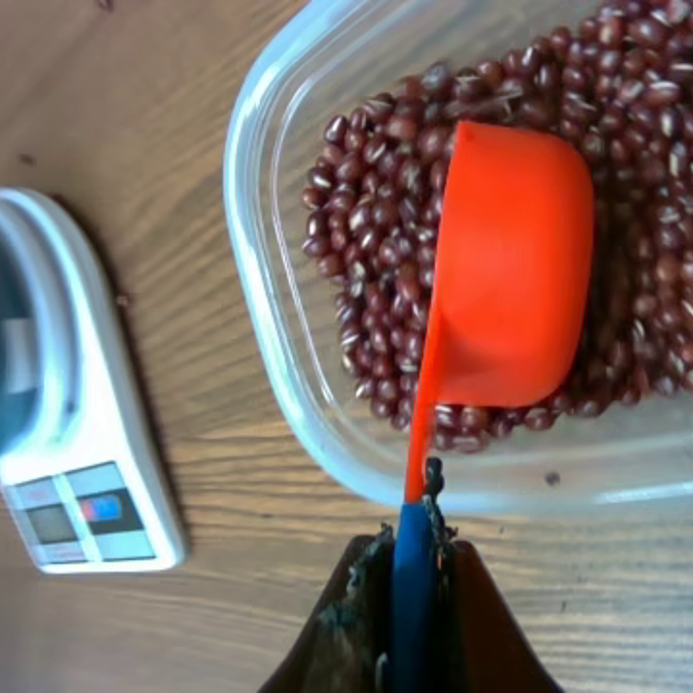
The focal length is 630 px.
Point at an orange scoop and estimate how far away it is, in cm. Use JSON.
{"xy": [511, 272], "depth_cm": 11.6}
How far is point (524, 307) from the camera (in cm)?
11.7
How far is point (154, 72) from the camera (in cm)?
28.4
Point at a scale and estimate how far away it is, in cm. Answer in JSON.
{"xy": [79, 470], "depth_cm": 33.5}
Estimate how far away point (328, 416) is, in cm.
15.8
